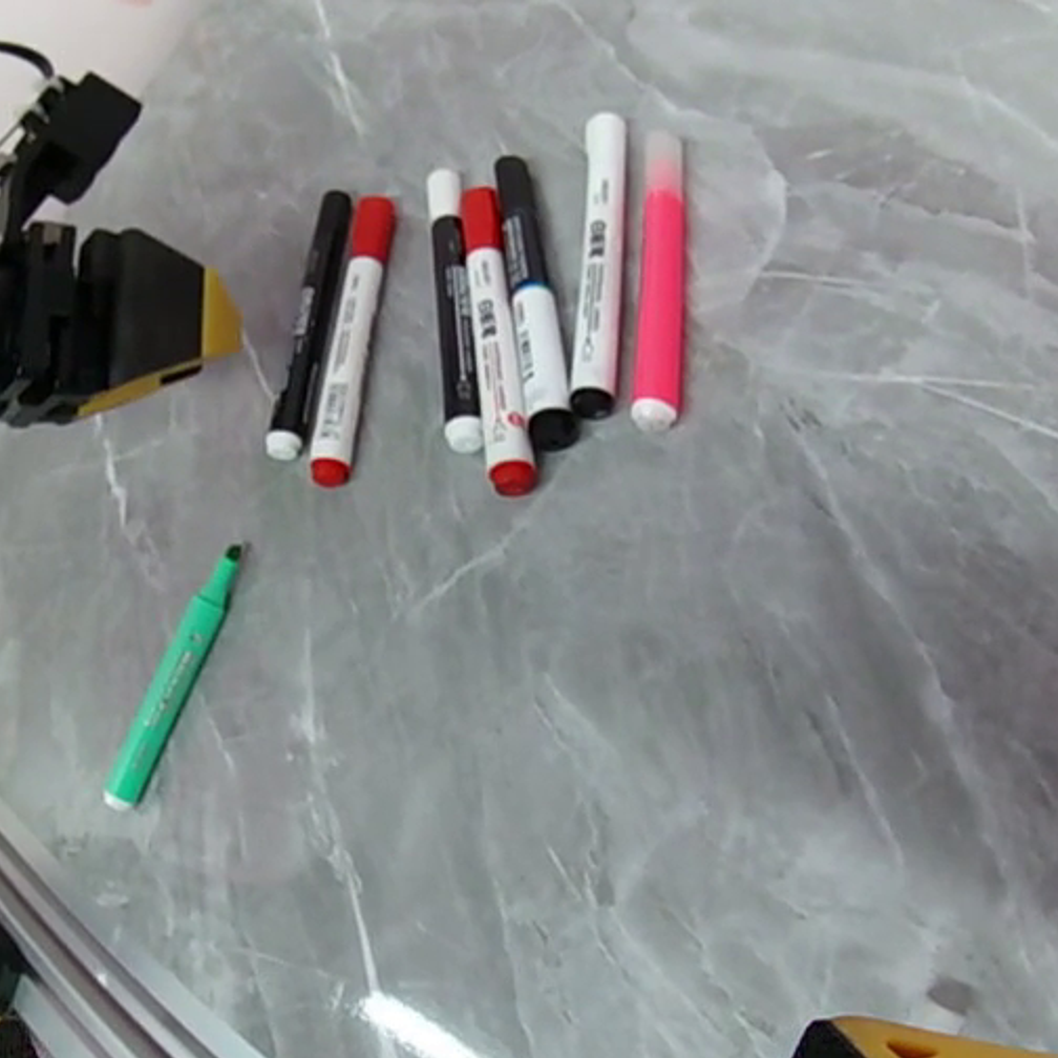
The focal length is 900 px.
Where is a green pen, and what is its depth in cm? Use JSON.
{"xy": [173, 683], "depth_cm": 36.2}
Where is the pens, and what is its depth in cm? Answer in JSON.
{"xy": [492, 315], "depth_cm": 31.3}
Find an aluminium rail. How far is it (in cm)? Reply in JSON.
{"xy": [177, 1050], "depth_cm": 32.6}
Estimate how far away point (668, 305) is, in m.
0.278
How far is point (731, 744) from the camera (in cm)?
24.4
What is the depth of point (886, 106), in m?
0.256
